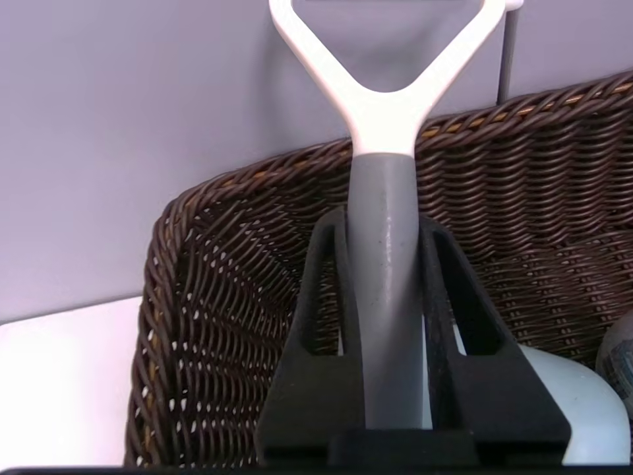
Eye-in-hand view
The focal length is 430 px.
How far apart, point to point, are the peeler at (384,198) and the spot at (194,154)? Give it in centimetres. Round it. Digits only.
11

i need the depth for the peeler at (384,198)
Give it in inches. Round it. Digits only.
5

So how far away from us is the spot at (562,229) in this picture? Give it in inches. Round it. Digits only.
9

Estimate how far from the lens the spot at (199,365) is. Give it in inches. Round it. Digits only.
7

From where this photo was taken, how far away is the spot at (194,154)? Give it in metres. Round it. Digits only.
0.20

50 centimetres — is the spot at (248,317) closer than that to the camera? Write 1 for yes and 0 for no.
1

